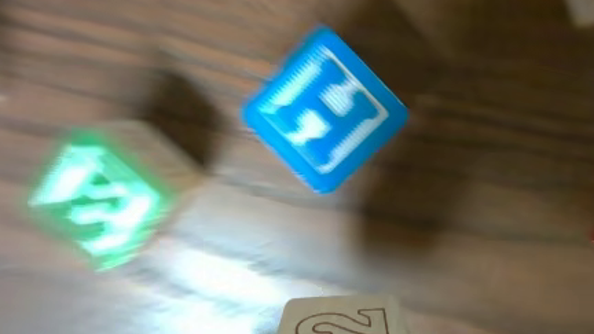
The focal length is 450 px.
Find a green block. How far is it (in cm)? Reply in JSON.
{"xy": [102, 202], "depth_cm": 11.7}
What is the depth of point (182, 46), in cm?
13.5
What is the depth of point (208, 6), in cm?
13.2
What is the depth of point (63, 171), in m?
0.115
